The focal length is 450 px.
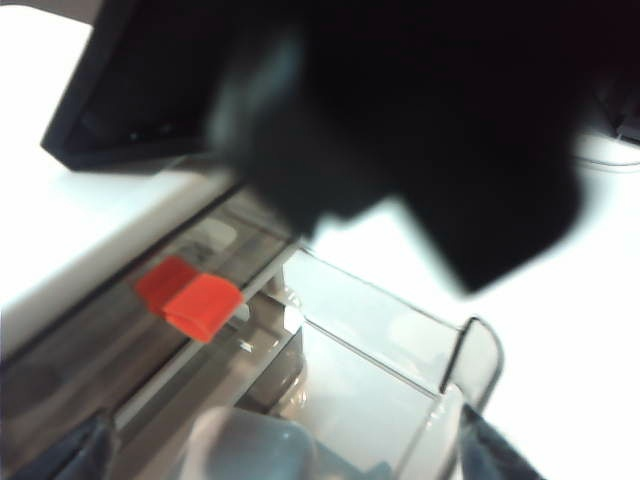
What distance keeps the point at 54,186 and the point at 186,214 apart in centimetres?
3.0

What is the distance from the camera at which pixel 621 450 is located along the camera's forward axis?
8.62 inches

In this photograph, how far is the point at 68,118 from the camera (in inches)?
3.96

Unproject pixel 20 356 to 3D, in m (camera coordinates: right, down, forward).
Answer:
(-0.063, 0.024, 0.094)

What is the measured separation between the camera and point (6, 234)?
0.095 metres

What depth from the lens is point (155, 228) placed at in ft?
0.359

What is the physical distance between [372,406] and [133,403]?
0.443 feet

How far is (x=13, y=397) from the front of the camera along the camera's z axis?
0.348 feet

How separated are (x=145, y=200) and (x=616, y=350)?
0.266 m

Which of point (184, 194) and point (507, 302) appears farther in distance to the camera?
point (507, 302)

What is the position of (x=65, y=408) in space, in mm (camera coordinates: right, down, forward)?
(-67, 43, 117)

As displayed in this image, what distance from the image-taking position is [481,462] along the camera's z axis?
81 millimetres

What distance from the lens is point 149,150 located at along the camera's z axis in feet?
0.363

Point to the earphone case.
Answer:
(245, 445)

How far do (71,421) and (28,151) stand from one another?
7.1 cm

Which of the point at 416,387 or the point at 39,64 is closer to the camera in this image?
the point at 39,64

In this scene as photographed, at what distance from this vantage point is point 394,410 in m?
0.233
